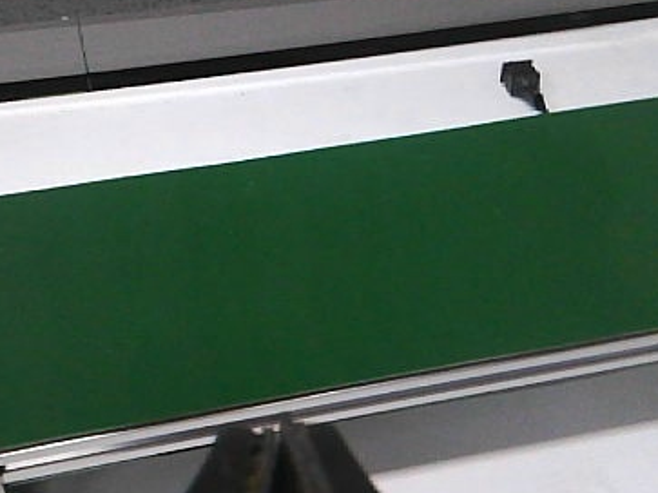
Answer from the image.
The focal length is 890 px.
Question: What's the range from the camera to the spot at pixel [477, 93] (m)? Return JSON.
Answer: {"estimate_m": 0.617}

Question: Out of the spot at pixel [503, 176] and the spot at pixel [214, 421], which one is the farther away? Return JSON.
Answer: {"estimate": "spot at pixel [503, 176]"}

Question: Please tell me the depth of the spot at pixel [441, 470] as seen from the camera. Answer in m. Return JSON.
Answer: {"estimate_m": 0.409}

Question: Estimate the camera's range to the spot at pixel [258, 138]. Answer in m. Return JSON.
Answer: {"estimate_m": 0.577}

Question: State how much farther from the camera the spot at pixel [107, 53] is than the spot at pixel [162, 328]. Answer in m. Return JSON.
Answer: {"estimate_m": 0.227}

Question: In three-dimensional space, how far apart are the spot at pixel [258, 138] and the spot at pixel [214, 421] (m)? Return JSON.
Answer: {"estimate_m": 0.269}

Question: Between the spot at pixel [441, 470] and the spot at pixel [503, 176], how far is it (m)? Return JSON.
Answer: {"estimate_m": 0.147}

